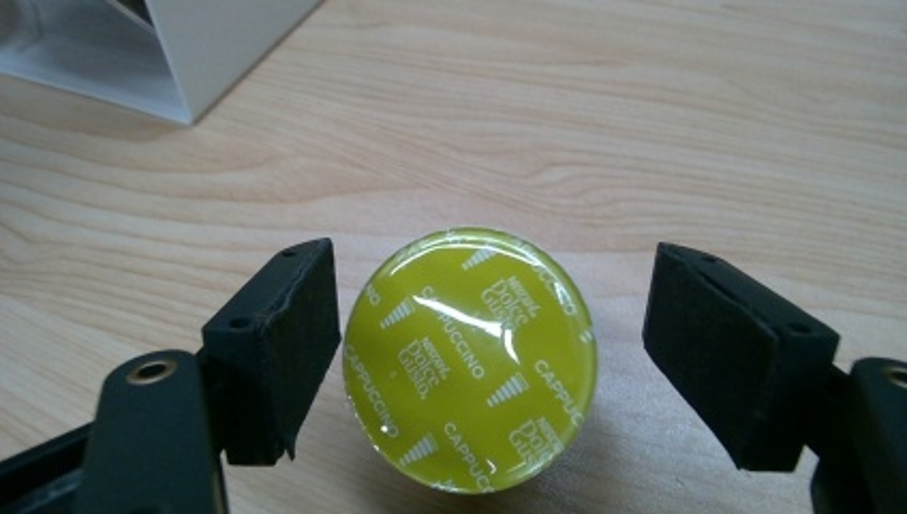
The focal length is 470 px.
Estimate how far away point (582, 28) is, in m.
0.22
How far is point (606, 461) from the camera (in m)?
0.11
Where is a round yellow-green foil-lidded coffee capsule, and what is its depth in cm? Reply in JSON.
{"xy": [471, 356], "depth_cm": 9.7}
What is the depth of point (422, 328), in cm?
10.0
